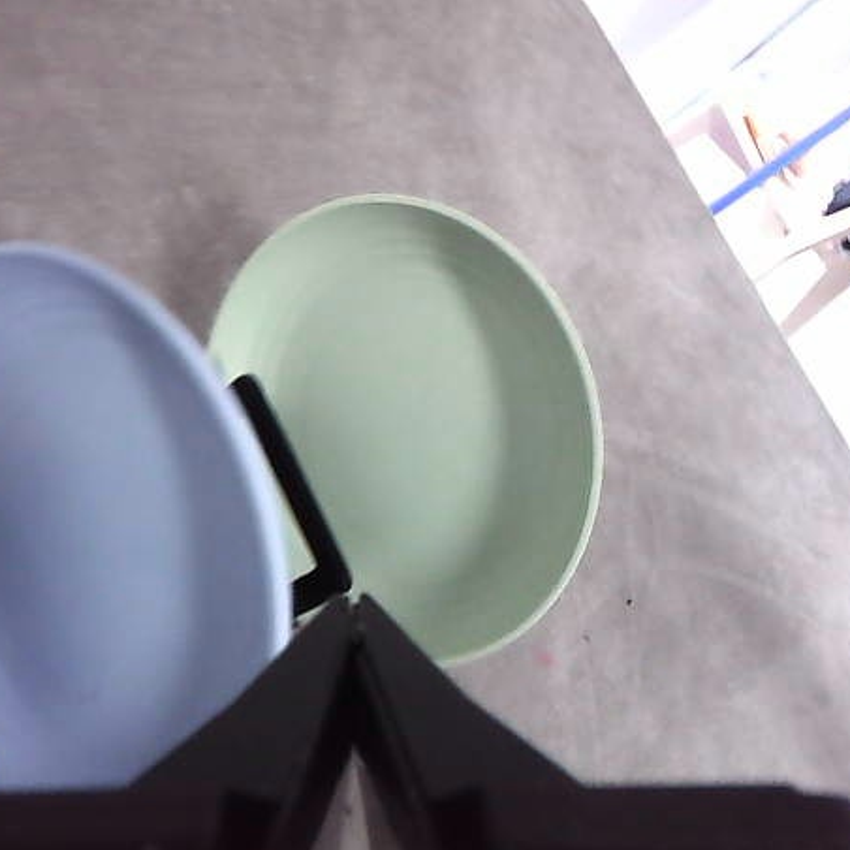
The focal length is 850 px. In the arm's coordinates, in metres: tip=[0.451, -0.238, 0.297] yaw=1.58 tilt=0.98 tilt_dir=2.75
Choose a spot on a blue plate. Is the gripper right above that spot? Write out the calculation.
Blue plate: pixel (57, 508)
Going straight down, the gripper lands at: (4, 836)
Gap right in the picture ≈ -0.017 m (measured in the arm's xy plane; from this camera angle, the point appears right of the landing spot)
Gap up in the picture ≈ 0.096 m
Picture right, in the arm's axes = (cos(yaw), sin(yaw)) = (cos(1.58), sin(1.58)) = (-0.009, 1.000)
Picture up, in the arm's axes = (-sin(yaw), cos(yaw)) = (-1.000, -0.009)
Move = gap right × picture right + gap up × picture up = -0.017 × (-0.009, 1.000) + 0.096 × (-1.000, -0.009) = (-0.096, -0.018) m
New position = tip + move = (0.451, -0.238) + (-0.096, -0.018) = (0.355, -0.256) m
Length of the move = √((-0.096)² + (-0.018)²) = 0.098 m
Lined up (within 0.02 m)? 0.098 ≥ 0.02, so no
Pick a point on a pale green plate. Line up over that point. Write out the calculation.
Pale green plate: pixel (431, 422)
Going straight down, the gripper lands at: (4, 836)
Gap right in the picture ≈ 0.127 m
Gap up in the picture ≈ 0.159 m
Picture right, in the arm's axes = (cos(yaw), sin(yaw)) = (cos(1.58), sin(1.58)) = (-0.009, 1.000)
Picture up, in the arm's axes = (-sin(yaw), cos(yaw)) = (-1.000, -0.009)
Move = gap right × picture right + gap up × picture up = 0.127 × (-0.009, 1.000) + 0.159 × (-1.000, -0.009) = (-0.160, 0.126) m
New position = tip + move = (0.451, -0.238) + (-0.160, 0.126) = (0.291, -0.112) m
Length of the move = √((-0.160)² + 0.126²) = 0.204 m
Already lined up (within 0.02 m)? 0.204 ≥ 0.02, so no
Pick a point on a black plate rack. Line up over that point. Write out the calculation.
Black plate rack: pixel (296, 486)
Going straight down, the gripper lands at: (4, 836)
Gap right in the picture ≈ 0.085 m
Gap up in the picture ≈ 0.138 m
Picture right, in the arm's axes = (cos(yaw), sin(yaw)) = (cos(1.58), sin(1.58)) = (-0.009, 1.000)
Picture up, in the arm's axes = (-sin(yaw), cos(yaw)) = (-1.000, -0.009)
Move = gap right × picture right + gap up × picture up = 0.085 × (-0.009, 1.000) + 0.138 × (-1.000, -0.009) = (-0.139, 0.084) m
New position = tip + move = (0.451, -0.238) + (-0.139, 0.084) = (0.312, -0.154) m
Length of the move = √((-0.139)² + 0.084²) = 0.162 m
Already lined up (within 0.02 m)? 0.162 ≥ 0.02, so no
